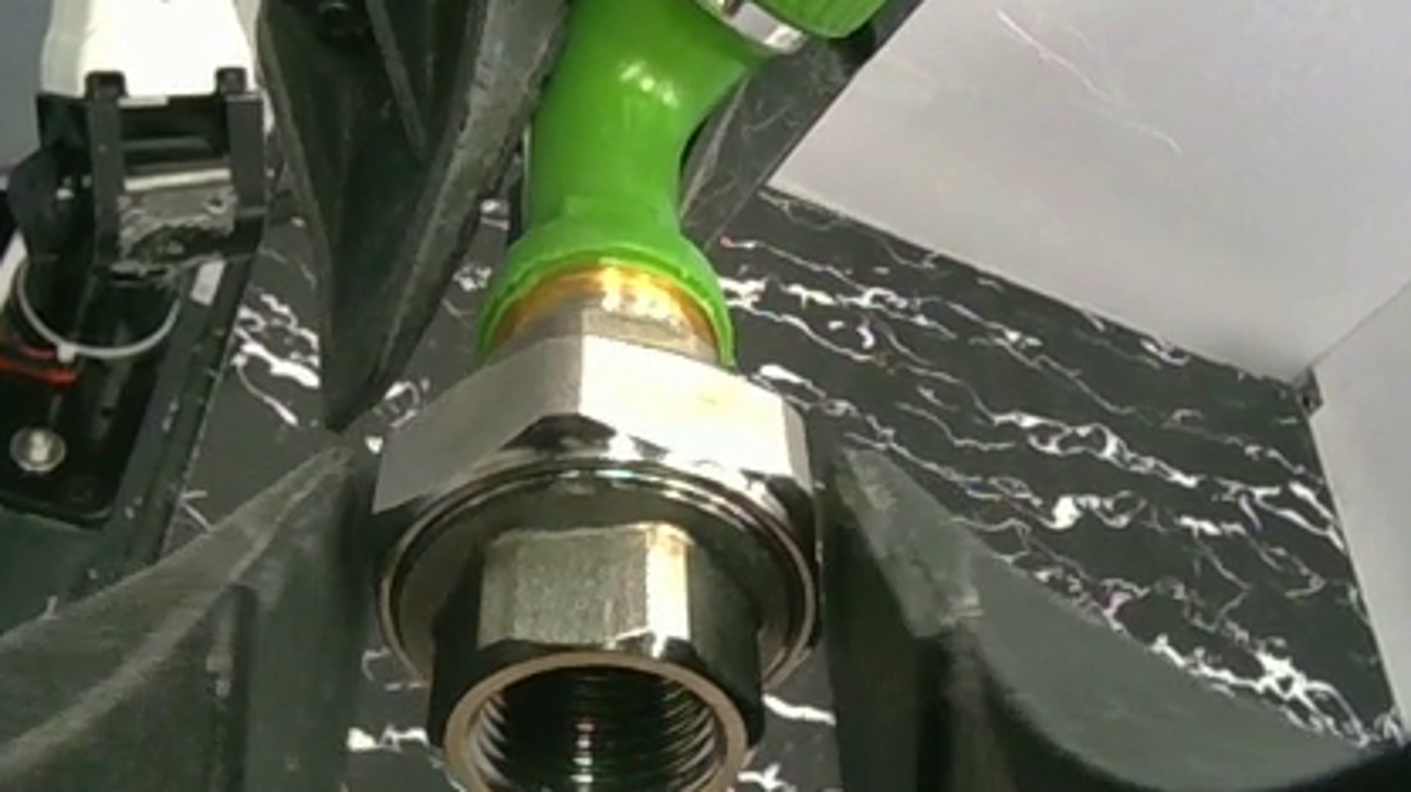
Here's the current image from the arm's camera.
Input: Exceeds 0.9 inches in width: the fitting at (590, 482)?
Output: Yes.
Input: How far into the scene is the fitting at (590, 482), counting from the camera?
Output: ~5 inches.
